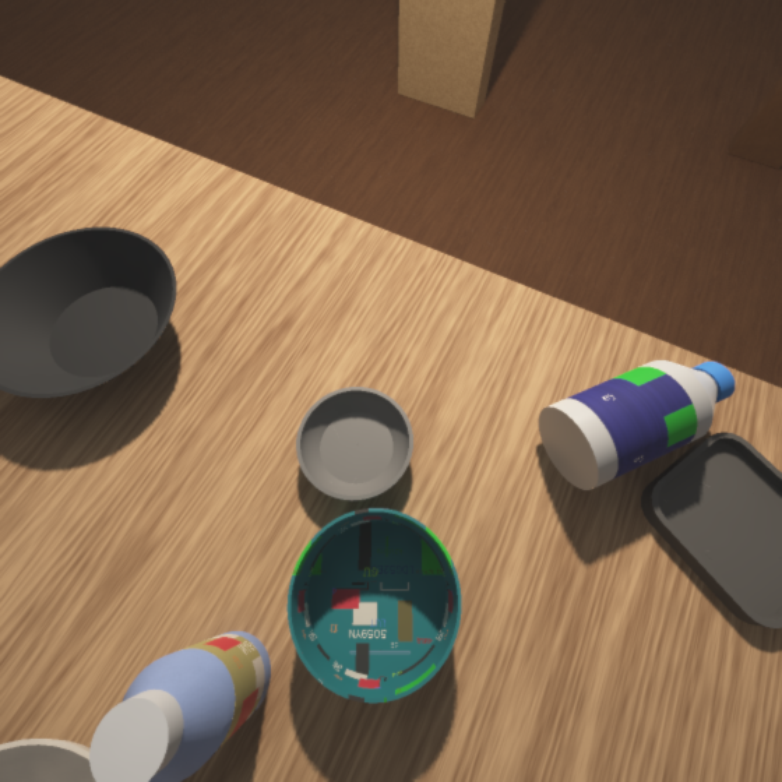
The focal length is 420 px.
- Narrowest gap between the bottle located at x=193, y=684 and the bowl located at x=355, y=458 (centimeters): 9.9 centimetres
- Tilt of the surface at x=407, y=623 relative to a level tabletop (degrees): 0°
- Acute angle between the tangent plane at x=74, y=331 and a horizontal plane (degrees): 0°
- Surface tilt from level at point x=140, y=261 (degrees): 51°
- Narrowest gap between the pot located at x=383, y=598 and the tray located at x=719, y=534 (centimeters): 15.1 centimetres
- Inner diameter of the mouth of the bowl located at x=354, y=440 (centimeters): 7.9 centimetres
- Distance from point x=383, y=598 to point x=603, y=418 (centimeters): 18.8 centimetres
